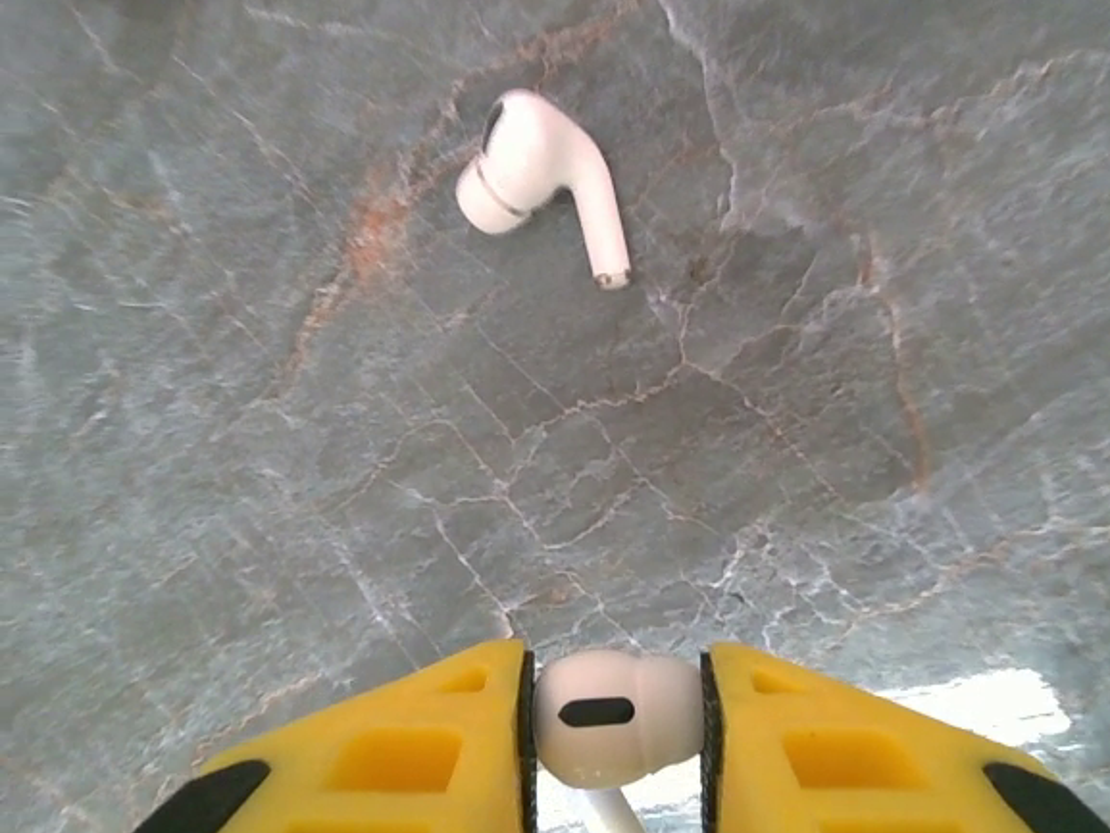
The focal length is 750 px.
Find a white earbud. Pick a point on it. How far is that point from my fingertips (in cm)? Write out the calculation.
Where the fingertips would meet: pixel (626, 680), depth ≈ 9.3 cm
White earbud: pixel (618, 716), depth ≈ 8.0 cm
Ahead = object depth − fingertip depth = 8.0 − 9.3 = -1.3 cm
Right of the fingertips ≈ -0.1 cm
Down from the fingertips ≈ -0.1 cm
Distance = √(ahead² + right² + down²) = √((-1.3)² + (-0.1)² + (-0.1)²) = 1.3 cm
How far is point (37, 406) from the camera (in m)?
0.152
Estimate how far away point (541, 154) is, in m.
0.113
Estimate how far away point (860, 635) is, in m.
0.127
